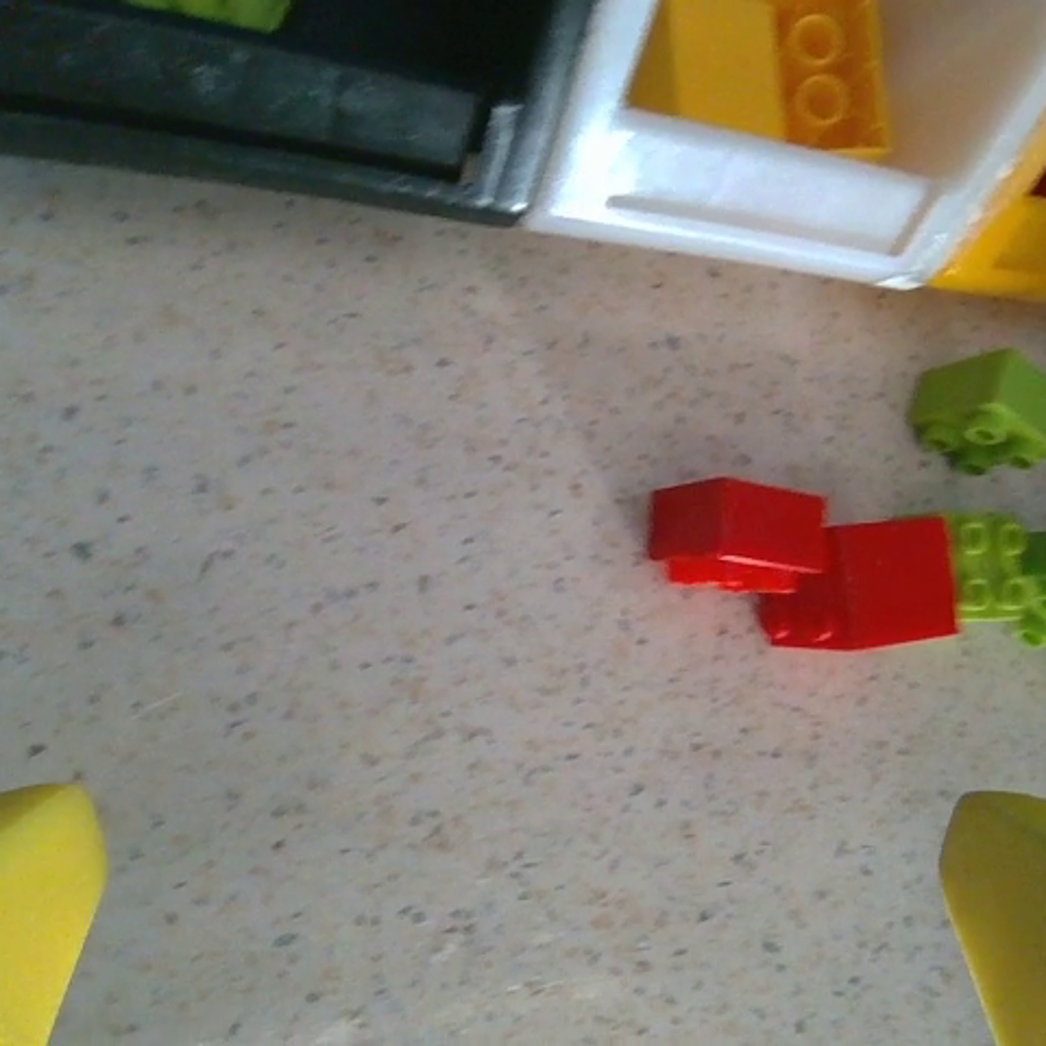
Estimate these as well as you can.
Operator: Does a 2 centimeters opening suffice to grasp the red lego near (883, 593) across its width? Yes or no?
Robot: No
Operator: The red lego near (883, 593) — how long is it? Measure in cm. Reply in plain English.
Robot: The maximum extent of the red lego near (883, 593) is roughly 5.0 centimeters.
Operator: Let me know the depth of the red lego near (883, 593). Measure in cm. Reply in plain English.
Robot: The camera is separated from the red lego near (883, 593) by 21.4 centimeters.
